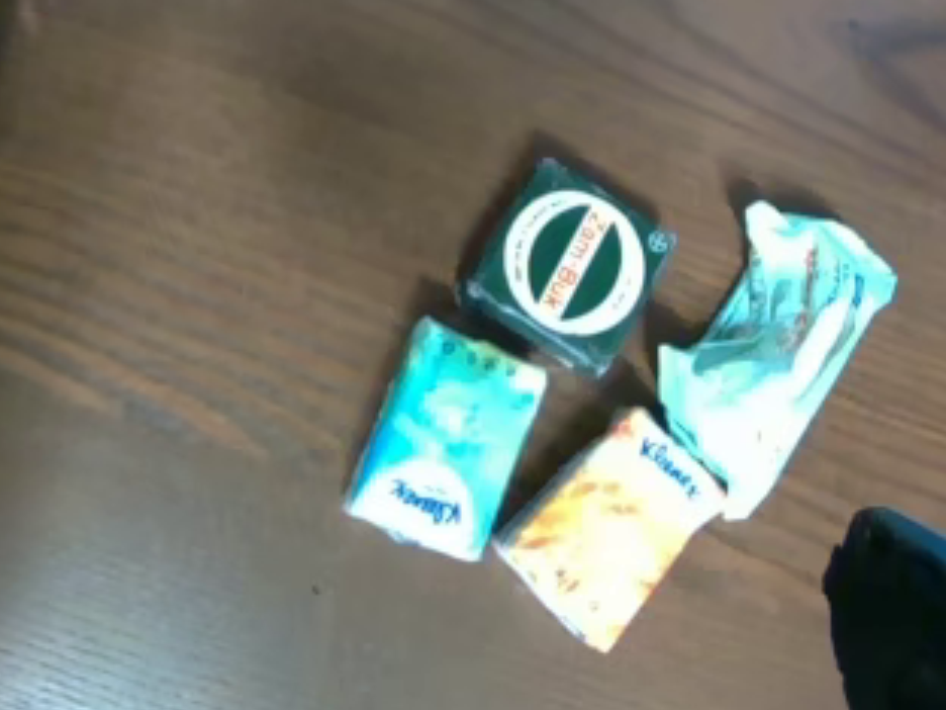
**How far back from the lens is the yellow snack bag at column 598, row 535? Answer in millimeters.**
352mm

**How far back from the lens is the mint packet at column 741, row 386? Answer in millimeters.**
362mm

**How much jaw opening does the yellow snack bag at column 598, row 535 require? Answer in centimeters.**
5cm

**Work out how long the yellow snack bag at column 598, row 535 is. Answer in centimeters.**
7cm

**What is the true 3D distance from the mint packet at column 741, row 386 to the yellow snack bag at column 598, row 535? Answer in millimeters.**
76mm

